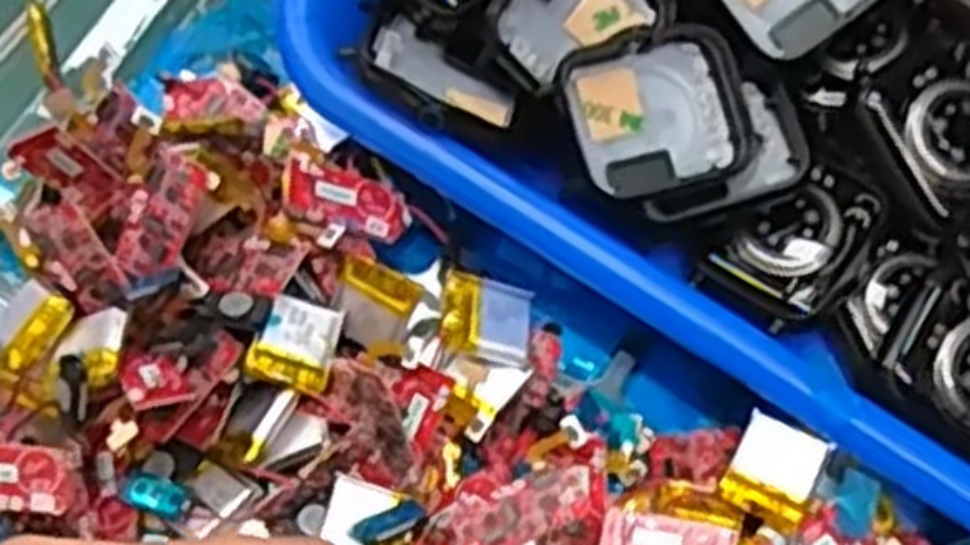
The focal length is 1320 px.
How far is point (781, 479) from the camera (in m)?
0.283
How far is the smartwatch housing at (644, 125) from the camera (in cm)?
30.0
